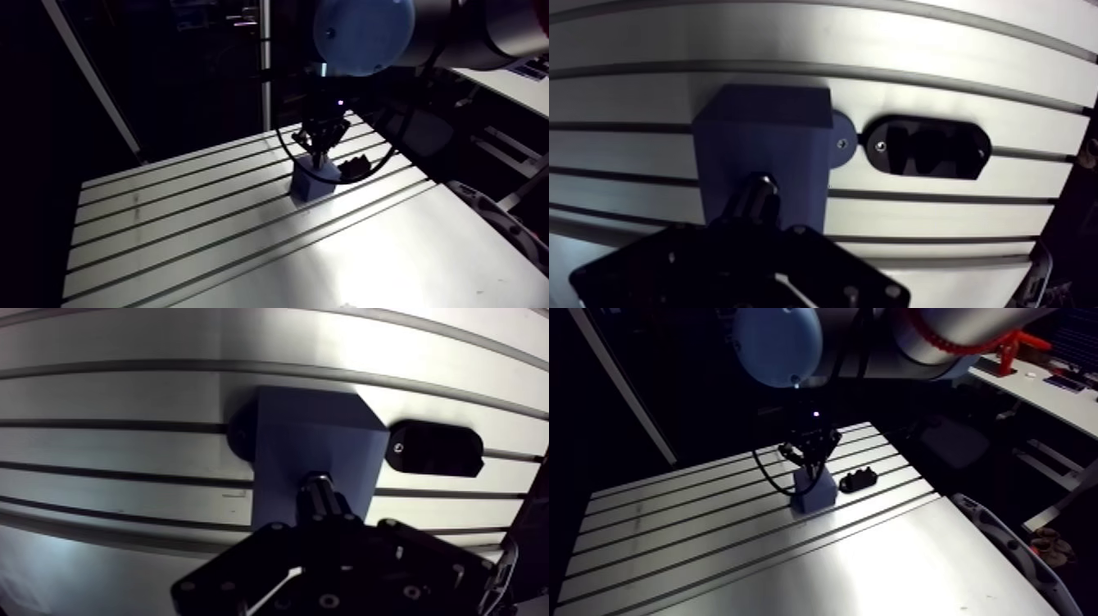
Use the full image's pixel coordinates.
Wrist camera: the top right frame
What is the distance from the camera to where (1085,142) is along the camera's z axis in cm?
123.8

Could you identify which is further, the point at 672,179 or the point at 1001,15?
the point at 672,179

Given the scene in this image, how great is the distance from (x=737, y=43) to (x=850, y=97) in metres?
0.087

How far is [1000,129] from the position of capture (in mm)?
241

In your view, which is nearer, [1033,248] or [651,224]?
[651,224]

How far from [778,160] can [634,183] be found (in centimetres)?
17.6

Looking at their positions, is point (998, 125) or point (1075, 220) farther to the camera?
point (1075, 220)

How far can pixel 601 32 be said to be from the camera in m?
0.199

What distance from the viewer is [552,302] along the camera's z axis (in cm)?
35.8

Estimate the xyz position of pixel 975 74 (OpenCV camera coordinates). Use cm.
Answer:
(11.3, -5.9, 22.1)

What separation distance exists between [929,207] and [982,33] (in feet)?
0.503

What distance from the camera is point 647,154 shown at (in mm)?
250

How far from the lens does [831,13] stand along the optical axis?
0.664ft

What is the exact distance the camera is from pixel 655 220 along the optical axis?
0.290 metres

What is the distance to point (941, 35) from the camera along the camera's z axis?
20.8 cm

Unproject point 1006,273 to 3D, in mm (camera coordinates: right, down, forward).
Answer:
(203, 129, 305)

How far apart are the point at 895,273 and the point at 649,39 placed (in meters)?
0.297
